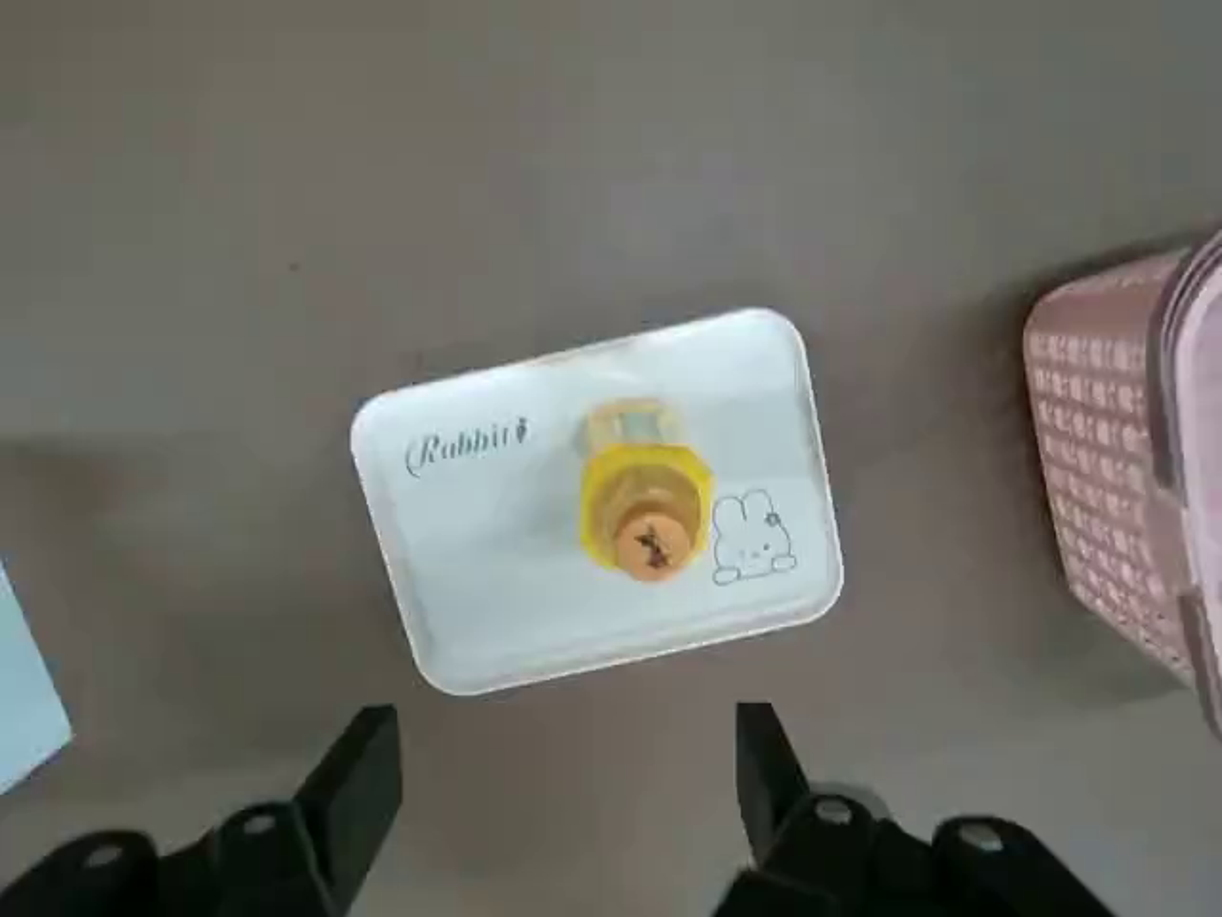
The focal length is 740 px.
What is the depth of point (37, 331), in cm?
48.2
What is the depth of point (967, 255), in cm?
48.0
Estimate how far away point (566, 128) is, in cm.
46.2
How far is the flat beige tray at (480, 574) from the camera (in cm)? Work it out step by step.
Real size: about 30.9 cm
Opposite edges: (383, 556), (822, 455)
Size in the image = sqrt((822 - 383)^2 + (556 - 455)^2) = 450 px
Distance from the camera = focal length * real size / size in the image = 740 * 30.9 / 450 = 50.8 cm
